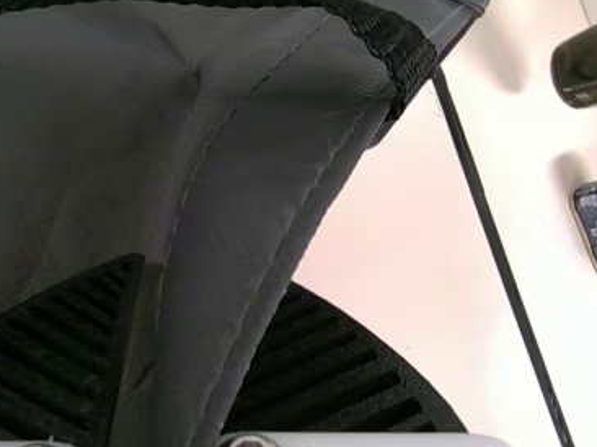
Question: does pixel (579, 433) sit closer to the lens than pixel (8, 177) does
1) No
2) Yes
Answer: 1

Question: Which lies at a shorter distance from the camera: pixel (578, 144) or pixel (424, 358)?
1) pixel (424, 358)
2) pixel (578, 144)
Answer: 1

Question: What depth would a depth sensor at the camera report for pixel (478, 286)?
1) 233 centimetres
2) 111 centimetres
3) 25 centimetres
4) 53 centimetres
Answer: 4

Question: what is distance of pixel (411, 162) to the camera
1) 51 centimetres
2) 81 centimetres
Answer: 1

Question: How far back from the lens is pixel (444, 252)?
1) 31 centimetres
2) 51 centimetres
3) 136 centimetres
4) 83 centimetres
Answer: 2

